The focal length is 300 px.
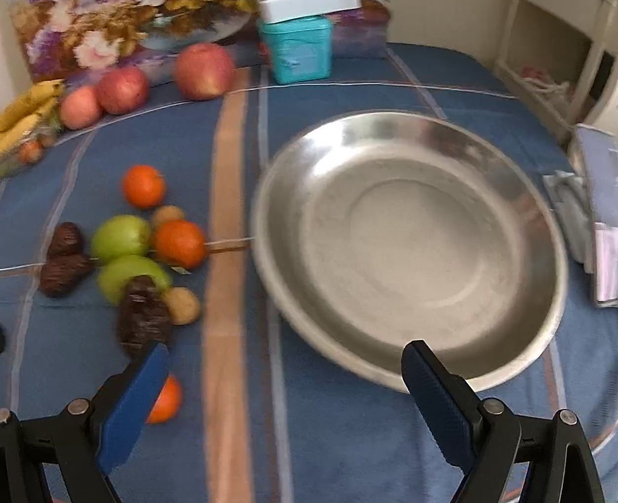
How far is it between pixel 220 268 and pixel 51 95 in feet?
1.279

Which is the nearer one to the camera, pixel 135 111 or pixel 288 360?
pixel 288 360

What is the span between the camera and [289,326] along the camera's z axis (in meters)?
0.183

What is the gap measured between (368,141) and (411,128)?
43 millimetres

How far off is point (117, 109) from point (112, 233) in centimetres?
25.0

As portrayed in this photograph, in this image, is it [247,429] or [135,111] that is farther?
[135,111]

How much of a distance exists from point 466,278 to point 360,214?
0.092m

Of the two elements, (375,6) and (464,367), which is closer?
(464,367)

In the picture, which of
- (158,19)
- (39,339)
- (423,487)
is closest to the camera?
(423,487)

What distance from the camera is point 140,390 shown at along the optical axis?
76mm

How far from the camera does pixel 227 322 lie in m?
0.185

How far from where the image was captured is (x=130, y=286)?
0.485ft

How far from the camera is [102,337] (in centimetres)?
17.7

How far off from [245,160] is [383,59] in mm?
294

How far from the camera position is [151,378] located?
0.279 ft

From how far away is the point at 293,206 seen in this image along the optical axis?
0.219 m

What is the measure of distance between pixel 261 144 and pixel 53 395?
0.922ft

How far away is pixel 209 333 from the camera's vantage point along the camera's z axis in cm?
18.1

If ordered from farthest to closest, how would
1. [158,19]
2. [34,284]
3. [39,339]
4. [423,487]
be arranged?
[158,19] > [34,284] > [39,339] > [423,487]

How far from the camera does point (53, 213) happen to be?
0.243 meters

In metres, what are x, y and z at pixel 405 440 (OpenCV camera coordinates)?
(0.058, 0.107, 0.144)

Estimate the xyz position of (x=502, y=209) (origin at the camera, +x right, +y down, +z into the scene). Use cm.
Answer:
(16.7, -3.6, 22.1)

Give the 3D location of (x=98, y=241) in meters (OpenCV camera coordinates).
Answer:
(-0.158, -0.009, 0.189)
